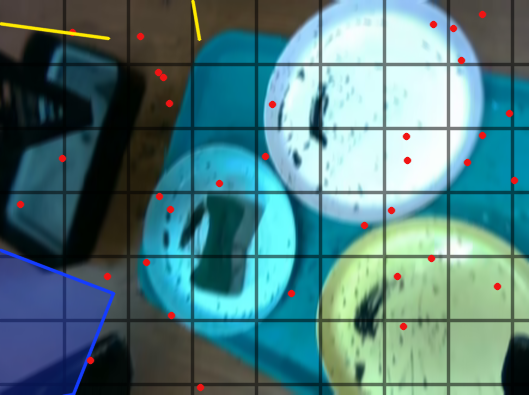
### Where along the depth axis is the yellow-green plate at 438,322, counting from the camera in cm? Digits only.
31.1

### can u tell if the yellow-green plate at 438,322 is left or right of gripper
right

